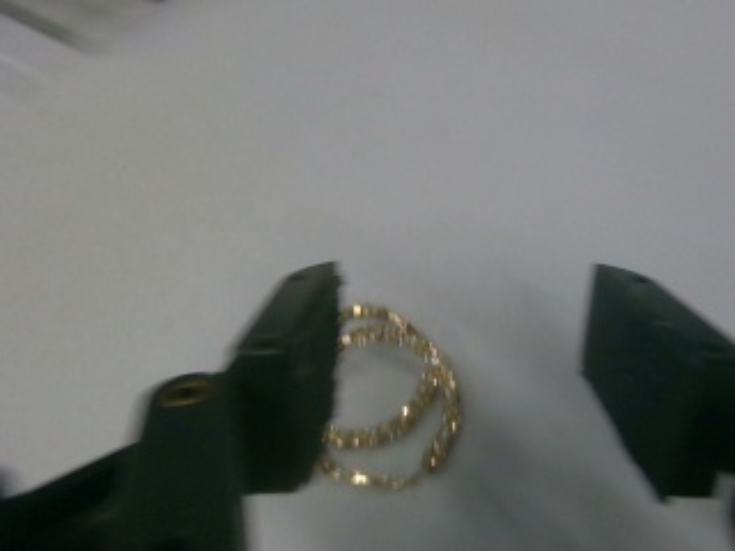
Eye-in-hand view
Input: What depth would a depth sensor at the camera report for the point at (391, 118)? Tell me briefly.
Output: The distance from the camera to the point at (391, 118) is 0.213m.
Input: depth from camera for the point at (88, 141)
Tell me briefly.
Output: The depth of the point at (88, 141) is 0.232m.
Input: What is the range offset of the point at (26, 88) behind the point at (596, 81)? Tell me briefly.
Output: Along the optical axis, the point at (26, 88) is offset behind the point at (596, 81) by 0.053m.
Input: What's the depth to the point at (90, 418)? Tell me briefly.
Output: The point at (90, 418) is at a depth of 0.155m.
